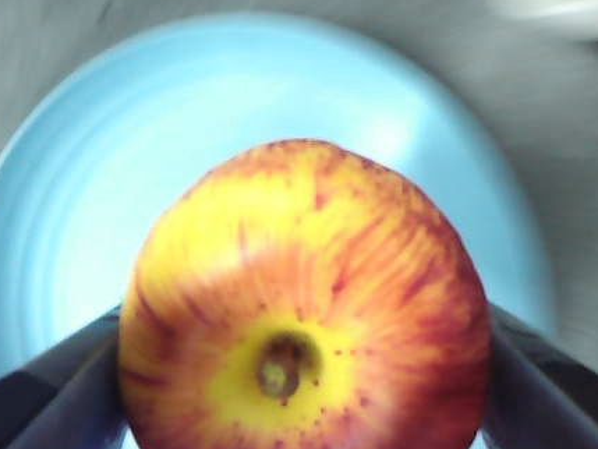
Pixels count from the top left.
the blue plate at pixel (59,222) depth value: 0.244 m
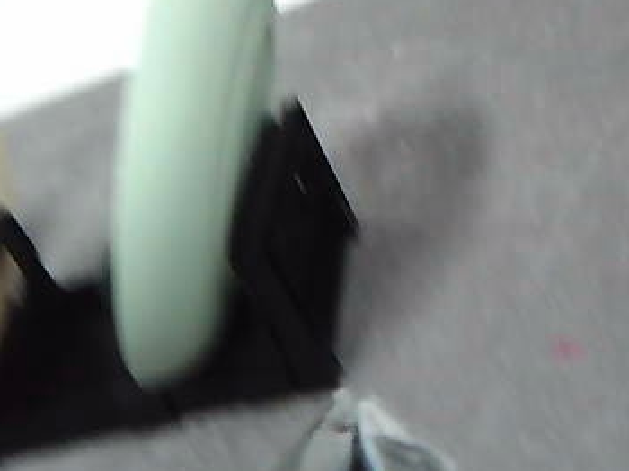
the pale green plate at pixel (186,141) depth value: 0.258 m
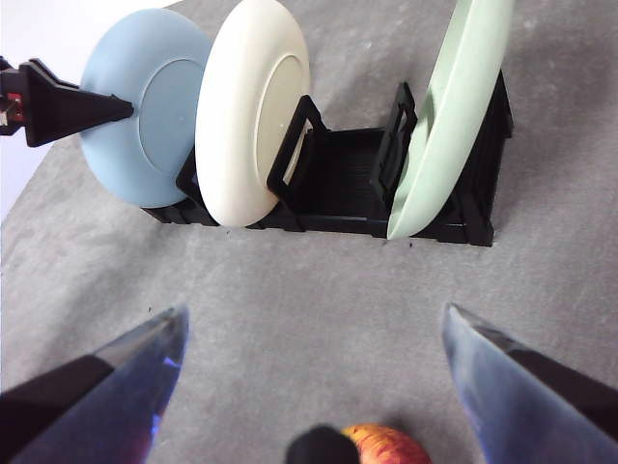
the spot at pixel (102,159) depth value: 0.398 m
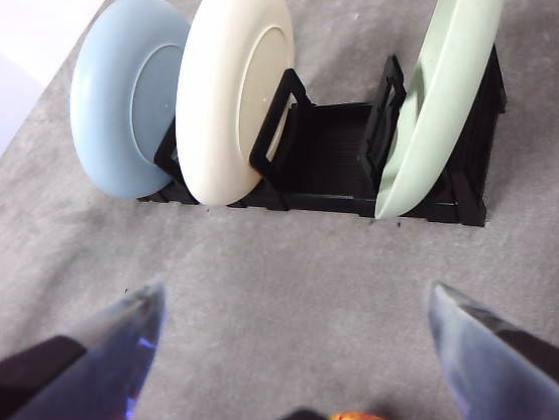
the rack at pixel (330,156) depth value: 0.438 m
